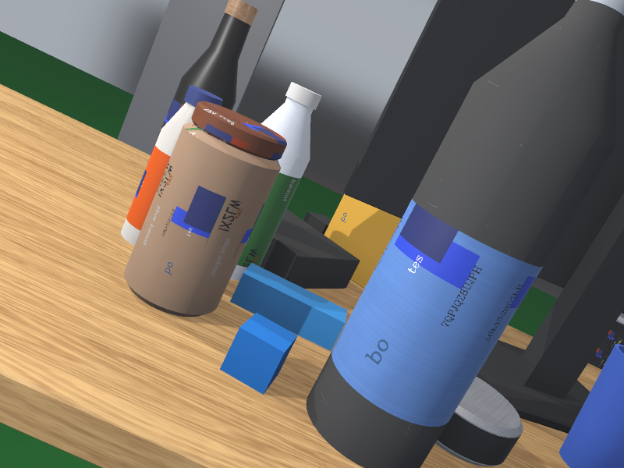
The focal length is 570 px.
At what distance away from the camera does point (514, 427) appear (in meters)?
0.413

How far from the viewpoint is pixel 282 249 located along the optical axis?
565mm

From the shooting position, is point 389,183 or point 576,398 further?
point 576,398

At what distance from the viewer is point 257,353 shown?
0.367m

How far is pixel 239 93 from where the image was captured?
7.537ft

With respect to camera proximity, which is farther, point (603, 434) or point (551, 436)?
point (551, 436)

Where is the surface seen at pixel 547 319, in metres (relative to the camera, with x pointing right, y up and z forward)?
(0.244, -0.089, 0.589)

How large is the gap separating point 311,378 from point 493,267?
0.172 metres

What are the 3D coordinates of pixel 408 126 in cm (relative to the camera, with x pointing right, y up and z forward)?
(8.4, 9.4, 49.6)

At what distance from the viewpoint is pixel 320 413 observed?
14.20 inches

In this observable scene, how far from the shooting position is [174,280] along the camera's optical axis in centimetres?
39.8

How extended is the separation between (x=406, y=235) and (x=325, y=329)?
0.164 metres

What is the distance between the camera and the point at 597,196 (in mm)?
554

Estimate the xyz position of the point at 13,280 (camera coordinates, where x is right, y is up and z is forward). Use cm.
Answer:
(-19.1, -3.0, 36.2)

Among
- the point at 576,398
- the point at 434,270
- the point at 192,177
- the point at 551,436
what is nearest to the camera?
the point at 434,270

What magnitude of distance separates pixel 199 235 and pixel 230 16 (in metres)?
0.276

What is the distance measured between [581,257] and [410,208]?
317mm

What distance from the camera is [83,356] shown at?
1.060 feet

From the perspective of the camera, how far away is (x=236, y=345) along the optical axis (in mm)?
369

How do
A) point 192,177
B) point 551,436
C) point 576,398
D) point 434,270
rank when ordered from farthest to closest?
point 576,398 → point 551,436 → point 192,177 → point 434,270

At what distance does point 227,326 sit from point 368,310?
134 mm

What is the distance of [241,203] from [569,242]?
1.162 feet

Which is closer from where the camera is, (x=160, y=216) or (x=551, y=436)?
(x=160, y=216)
